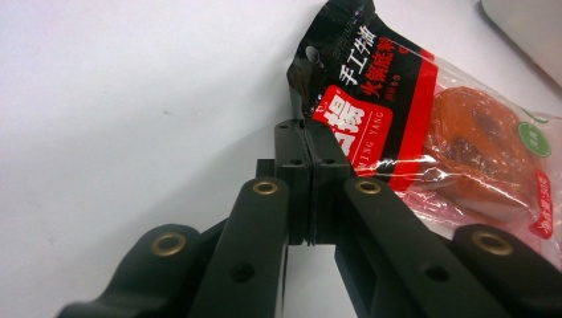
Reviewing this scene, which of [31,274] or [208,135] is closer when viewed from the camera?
[31,274]

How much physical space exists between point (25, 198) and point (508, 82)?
248 mm

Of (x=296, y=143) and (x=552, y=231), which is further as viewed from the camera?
(x=552, y=231)

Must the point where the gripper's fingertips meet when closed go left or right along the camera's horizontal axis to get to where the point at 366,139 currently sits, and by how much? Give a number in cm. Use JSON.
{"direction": "right", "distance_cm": 2.9}

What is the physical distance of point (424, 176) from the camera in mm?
109

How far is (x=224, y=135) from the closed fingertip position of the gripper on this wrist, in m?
0.028

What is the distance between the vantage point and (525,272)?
50mm

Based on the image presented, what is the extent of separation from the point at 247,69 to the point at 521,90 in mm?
176

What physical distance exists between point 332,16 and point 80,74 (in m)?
0.101

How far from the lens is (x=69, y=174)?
92 mm

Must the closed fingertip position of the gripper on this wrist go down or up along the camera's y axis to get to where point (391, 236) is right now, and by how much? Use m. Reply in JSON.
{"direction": "down", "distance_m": 0.020}

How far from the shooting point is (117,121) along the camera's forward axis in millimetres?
103

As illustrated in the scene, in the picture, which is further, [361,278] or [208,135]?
[208,135]

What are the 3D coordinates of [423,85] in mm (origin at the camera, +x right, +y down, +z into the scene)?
(62, -32, 125)

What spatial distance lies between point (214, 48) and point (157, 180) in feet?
0.217

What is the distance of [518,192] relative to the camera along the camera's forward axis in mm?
112

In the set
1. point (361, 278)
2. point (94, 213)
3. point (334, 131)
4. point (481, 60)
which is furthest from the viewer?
point (481, 60)

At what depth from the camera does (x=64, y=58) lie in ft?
0.353

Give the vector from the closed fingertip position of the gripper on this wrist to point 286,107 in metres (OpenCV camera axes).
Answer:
(-0.002, -0.018, 0.019)

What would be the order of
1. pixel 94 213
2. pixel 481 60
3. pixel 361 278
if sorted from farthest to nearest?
pixel 481 60, pixel 94 213, pixel 361 278

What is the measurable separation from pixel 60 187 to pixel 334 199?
8.5 centimetres

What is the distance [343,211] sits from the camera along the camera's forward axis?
72 millimetres

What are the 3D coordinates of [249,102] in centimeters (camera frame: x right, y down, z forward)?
(-1.3, -2.4, 12.2)

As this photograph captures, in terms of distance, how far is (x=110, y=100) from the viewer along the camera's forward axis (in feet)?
0.348

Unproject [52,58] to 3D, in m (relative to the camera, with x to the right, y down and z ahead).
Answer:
(-0.085, -0.037, 0.106)

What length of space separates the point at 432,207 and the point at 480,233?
5.3cm

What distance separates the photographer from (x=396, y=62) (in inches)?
4.96
